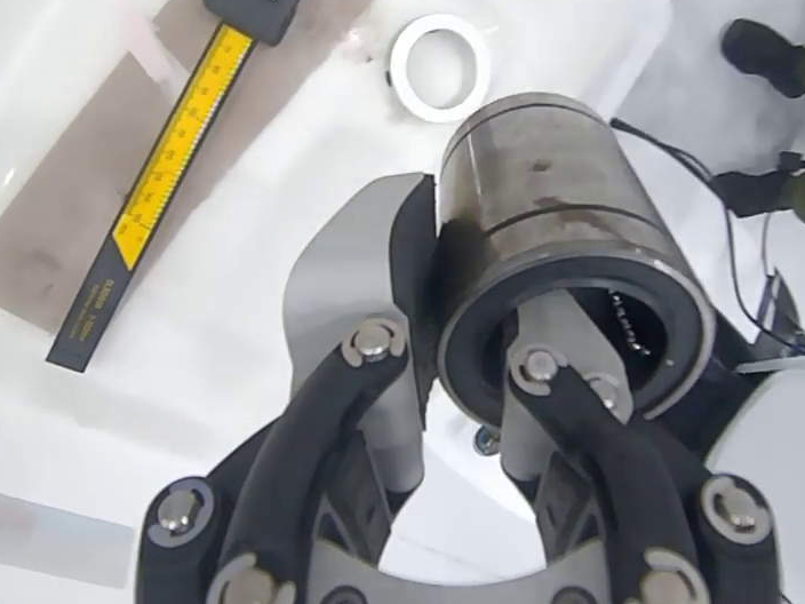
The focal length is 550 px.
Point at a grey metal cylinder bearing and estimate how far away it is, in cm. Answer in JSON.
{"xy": [563, 204], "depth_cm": 11.1}
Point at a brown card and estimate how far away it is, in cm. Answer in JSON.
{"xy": [25, 259], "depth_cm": 22.0}
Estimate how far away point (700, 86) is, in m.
1.213
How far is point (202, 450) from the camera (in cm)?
26.5
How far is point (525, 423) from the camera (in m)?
0.089
